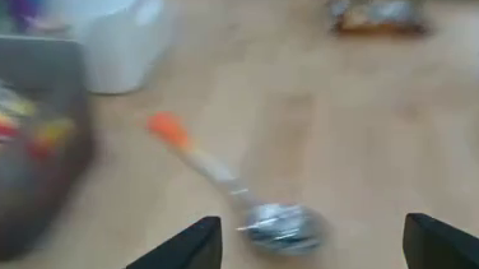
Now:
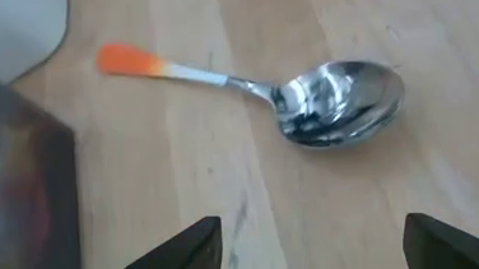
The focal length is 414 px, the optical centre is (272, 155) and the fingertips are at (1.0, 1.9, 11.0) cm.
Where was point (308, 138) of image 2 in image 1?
[263, 238]
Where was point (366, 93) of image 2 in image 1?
[310, 229]
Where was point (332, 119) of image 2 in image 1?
[283, 234]
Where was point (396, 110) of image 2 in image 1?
[321, 249]
